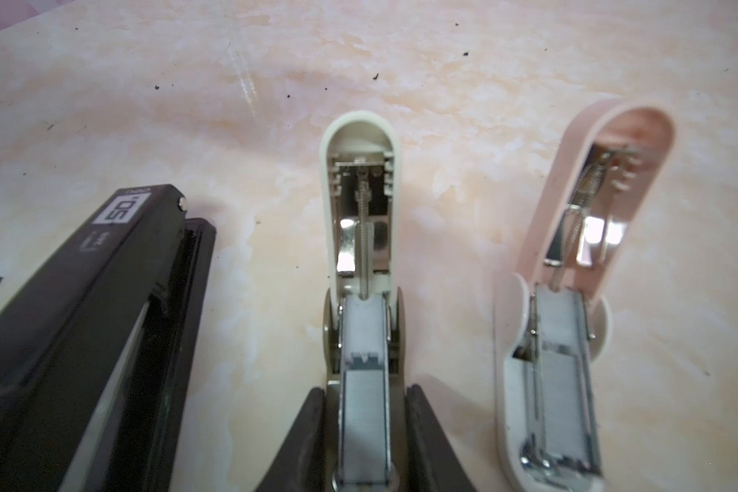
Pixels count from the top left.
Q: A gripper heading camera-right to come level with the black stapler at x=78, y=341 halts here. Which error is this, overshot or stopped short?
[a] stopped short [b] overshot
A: b
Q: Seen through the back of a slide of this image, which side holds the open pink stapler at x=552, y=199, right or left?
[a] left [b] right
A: a
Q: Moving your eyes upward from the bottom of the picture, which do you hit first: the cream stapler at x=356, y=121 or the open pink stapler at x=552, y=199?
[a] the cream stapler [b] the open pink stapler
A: b
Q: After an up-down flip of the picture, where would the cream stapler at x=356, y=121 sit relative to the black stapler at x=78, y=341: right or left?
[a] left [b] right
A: b
